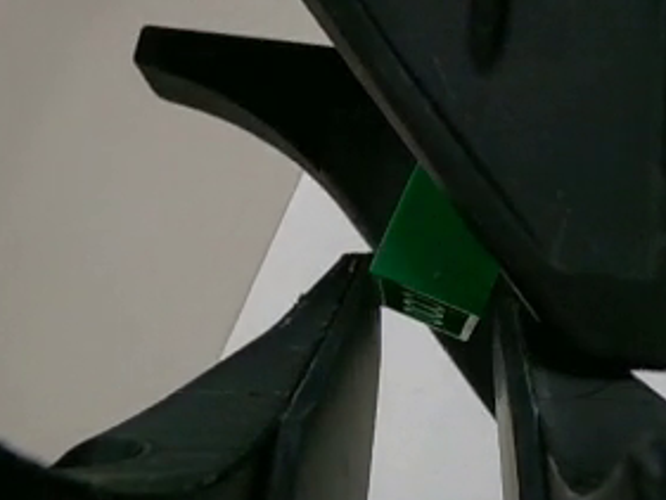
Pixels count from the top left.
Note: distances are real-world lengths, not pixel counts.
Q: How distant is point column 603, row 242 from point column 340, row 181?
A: roughly 105 mm
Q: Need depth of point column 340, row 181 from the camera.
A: roughly 193 mm
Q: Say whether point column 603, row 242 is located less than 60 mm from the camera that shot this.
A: no
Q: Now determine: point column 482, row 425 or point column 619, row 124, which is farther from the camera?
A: point column 482, row 425
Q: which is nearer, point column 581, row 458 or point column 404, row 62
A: point column 581, row 458
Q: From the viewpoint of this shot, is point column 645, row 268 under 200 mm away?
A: yes
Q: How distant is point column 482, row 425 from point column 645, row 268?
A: roughly 492 mm
